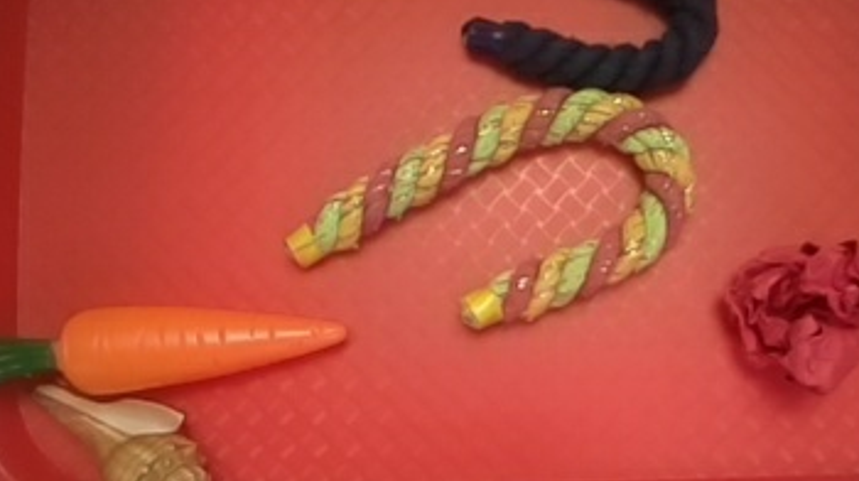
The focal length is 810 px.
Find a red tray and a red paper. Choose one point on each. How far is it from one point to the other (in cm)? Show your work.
Red tray: at (3, 106), depth ≈ 29.9 cm
Red paper: at (803, 317), depth ≈ 29.7 cm
Gap in the image plane ≈ 31.4 cm
Depth gap = 29.9 - 29.7 = 0.2 cm
Distance = √(gap in the image plane² + depth gap²) = √(31.4² + 0.2²) = 31.4 cm
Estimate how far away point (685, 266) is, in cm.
30.7
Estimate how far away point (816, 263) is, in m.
0.30
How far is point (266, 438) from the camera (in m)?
0.30
